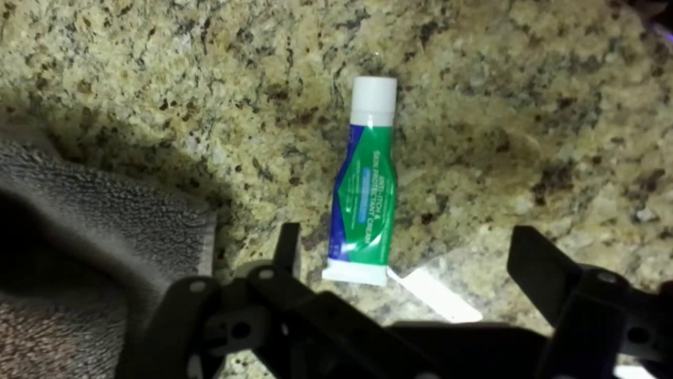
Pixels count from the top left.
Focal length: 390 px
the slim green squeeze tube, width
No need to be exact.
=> Approx. 32 mm.
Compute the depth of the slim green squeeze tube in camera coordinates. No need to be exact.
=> Approx. 208 mm.
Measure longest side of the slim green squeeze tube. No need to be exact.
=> Approx. 115 mm.
